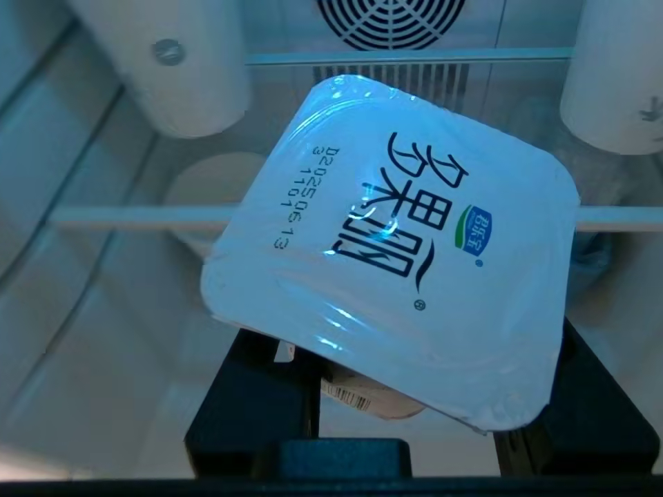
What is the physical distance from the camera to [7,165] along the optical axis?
18.5cm

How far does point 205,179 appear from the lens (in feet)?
0.955

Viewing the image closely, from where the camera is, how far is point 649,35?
14.4 centimetres

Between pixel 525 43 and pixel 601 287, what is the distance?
158 mm

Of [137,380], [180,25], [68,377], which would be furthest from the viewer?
[137,380]

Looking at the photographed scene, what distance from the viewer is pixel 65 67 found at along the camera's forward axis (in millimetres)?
208

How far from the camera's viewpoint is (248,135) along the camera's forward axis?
0.329 m

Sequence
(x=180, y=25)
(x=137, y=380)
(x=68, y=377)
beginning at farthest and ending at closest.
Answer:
(x=137, y=380) > (x=68, y=377) > (x=180, y=25)

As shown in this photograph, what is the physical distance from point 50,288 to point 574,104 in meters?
0.247

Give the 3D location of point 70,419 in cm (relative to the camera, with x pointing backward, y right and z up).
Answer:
(-23.2, -13.2, -8.7)

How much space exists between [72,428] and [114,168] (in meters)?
0.136

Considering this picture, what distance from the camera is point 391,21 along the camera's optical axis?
0.248 metres

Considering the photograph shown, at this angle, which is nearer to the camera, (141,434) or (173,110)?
(173,110)

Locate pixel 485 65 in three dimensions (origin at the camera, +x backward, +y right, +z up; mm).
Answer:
(-243, 85, 101)

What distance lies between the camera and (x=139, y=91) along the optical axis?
21.6 cm

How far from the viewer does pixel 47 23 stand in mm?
198

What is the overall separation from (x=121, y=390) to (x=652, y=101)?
0.988 feet

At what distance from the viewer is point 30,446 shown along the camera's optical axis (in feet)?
0.690

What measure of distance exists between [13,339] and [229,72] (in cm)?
15.1

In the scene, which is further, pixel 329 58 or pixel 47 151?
pixel 329 58

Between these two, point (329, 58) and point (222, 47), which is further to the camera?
point (329, 58)

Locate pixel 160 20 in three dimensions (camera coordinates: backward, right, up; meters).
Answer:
(-0.184, -0.069, 0.092)
